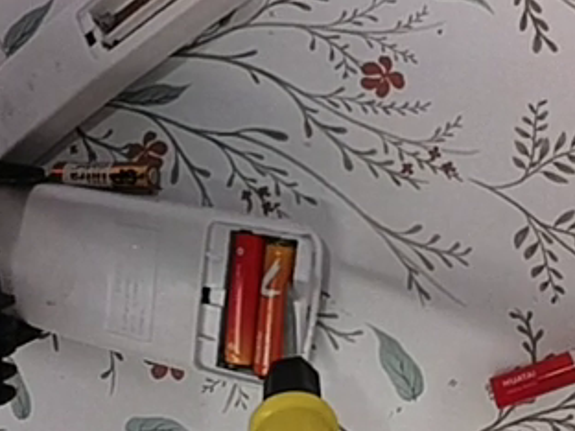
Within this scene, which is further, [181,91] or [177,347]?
[181,91]

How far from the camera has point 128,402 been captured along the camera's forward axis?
8.71 inches

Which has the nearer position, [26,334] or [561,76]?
[561,76]

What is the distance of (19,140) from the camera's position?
22.0 cm

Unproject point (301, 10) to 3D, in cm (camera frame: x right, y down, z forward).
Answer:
(0.5, -7.2, 21.3)

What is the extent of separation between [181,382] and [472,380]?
0.329 ft

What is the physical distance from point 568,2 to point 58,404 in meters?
0.238

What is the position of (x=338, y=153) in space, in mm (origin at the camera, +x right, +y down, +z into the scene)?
(17, -20, 206)

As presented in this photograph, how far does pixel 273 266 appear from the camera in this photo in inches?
7.59

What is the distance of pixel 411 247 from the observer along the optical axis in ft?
0.644

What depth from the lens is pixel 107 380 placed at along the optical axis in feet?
0.736

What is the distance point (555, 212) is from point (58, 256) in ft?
0.550

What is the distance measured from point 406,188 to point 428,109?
2.7cm

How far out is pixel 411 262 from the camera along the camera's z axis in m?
0.196

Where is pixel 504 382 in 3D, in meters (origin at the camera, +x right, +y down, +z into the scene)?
(0.065, 0.050, 0.177)

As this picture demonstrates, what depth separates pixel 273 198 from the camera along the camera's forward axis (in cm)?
21.1

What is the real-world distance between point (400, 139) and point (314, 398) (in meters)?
0.102

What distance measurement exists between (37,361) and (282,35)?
0.157 m

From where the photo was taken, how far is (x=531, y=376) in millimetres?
174

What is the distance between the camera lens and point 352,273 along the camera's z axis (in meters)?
0.201
